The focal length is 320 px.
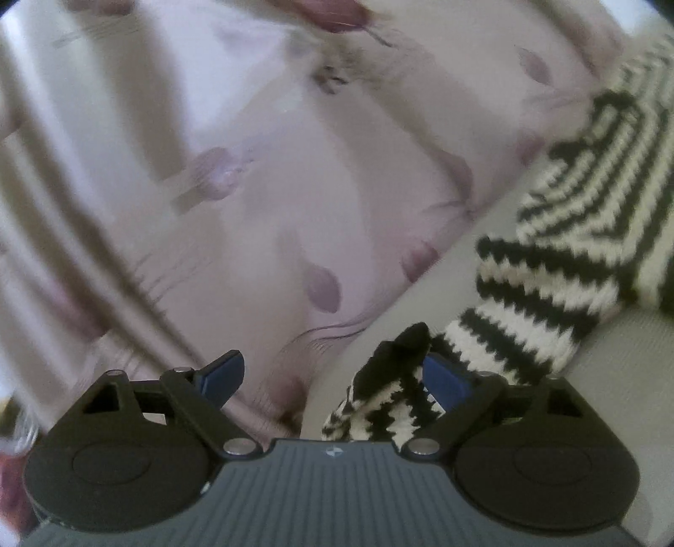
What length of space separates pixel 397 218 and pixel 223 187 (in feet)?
0.791

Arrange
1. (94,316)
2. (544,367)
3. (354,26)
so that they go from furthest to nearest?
(94,316) → (354,26) → (544,367)

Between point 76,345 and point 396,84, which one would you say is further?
point 76,345

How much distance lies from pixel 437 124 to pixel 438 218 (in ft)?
0.423

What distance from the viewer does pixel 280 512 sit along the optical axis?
4.2 centimetres

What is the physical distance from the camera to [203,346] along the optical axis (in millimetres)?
406

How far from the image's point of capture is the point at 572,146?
0.266 metres

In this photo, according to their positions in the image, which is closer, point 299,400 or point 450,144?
point 450,144

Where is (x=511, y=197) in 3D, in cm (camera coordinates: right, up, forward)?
(22.6, 11.0, 35.0)

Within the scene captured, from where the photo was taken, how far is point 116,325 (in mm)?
397

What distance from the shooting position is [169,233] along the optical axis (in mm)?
384

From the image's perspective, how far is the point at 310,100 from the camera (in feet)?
1.220

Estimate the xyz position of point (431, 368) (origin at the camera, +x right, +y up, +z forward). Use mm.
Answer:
(42, -38, 130)

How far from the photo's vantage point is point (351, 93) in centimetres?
36.6

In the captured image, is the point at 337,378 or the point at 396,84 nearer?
the point at 396,84

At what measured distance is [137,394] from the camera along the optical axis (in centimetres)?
7.8

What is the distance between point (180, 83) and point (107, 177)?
17.3 cm

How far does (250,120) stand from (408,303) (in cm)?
32.4

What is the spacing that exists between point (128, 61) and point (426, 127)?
489 millimetres

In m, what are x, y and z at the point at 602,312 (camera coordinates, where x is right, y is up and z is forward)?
(0.144, -0.017, 0.124)

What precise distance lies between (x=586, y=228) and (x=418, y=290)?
0.234 metres

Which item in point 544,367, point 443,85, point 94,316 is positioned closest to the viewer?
point 544,367

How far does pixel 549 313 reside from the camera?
0.163m
